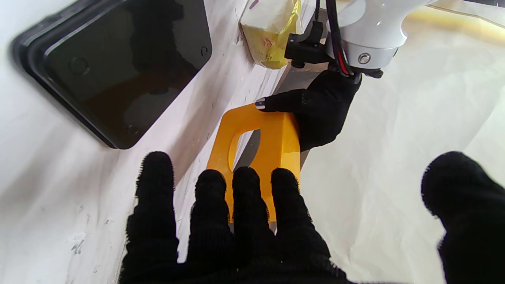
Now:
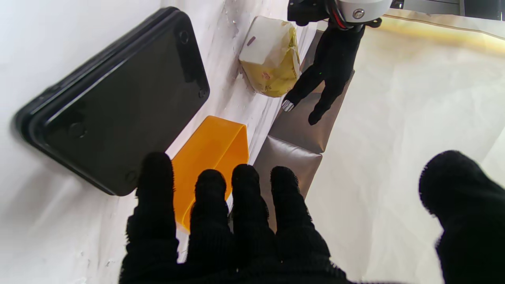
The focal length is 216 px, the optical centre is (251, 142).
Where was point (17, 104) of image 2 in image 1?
[15, 29]
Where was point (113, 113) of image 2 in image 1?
[116, 55]
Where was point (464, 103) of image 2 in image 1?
[457, 87]
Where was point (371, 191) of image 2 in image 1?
[362, 169]
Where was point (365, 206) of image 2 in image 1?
[356, 182]
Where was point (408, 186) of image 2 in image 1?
[399, 165]
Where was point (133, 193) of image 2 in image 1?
[133, 151]
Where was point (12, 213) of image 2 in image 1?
[9, 153]
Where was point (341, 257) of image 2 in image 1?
[329, 229]
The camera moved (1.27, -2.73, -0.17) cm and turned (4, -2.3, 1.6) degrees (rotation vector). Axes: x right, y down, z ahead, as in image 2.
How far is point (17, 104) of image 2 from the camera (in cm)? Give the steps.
Match in image 1: (15, 29)
Lens distortion: too large to triangulate
Estimated depth: about 12.5 cm
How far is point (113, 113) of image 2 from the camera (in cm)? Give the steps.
Match in image 1: (116, 55)
Lens distortion: small
Corrected for the turn = (116, 55) rotated by (-4, 2.3, -1.6) degrees = (129, 77)
Shift in y = 77 - 113 = -36 px
Pixels from centre = 77 - 142 = -65 px
Depth = (focal length * move down - pixels from centre * move ahead) / shift = (216 * (-2.73) - (-65) * (-0.17)) / (-36) = (-589.68 - 11.05) / (-36) = -600.73 / (-36) = 16.7 cm
